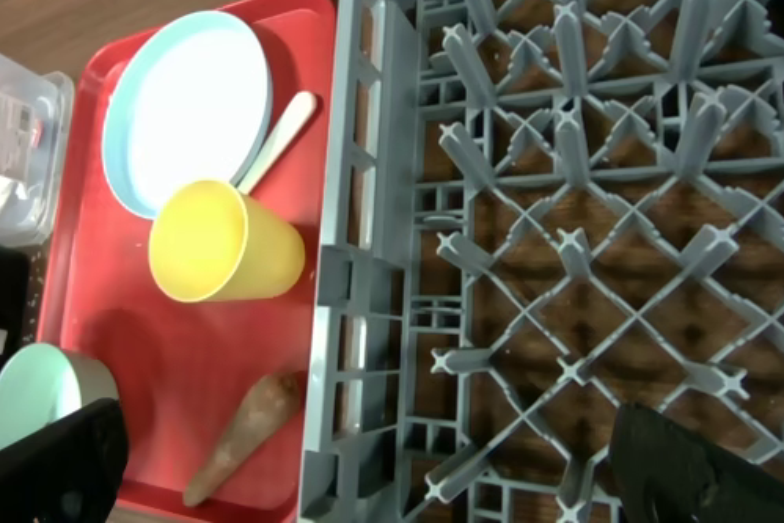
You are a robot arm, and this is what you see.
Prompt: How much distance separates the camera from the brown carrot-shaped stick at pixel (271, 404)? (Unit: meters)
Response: roughly 0.322 m

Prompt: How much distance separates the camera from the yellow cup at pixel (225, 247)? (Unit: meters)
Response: roughly 0.346 m

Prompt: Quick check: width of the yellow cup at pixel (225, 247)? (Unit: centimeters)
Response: roughly 9.4 cm

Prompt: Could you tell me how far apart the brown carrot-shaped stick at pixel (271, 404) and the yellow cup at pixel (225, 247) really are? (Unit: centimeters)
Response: roughly 10.8 cm

